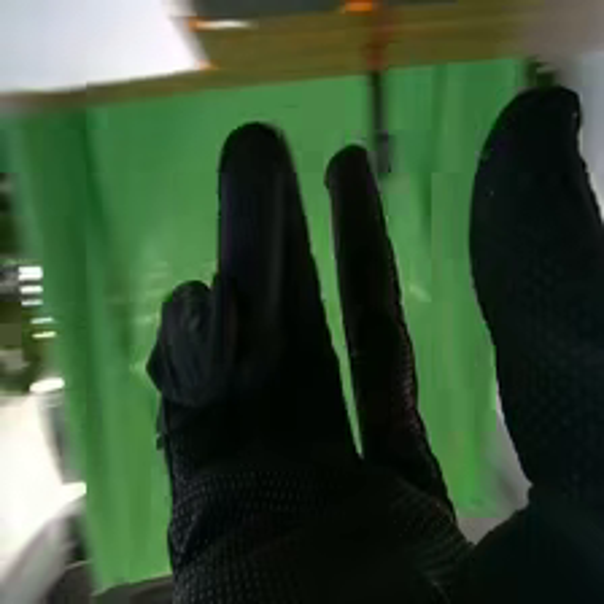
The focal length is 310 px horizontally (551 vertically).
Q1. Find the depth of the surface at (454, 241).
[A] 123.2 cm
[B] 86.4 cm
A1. A

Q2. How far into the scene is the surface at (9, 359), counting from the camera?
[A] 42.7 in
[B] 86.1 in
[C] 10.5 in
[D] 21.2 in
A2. B

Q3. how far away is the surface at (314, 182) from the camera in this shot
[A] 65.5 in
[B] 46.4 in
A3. B

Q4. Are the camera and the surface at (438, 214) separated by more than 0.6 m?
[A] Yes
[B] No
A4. A

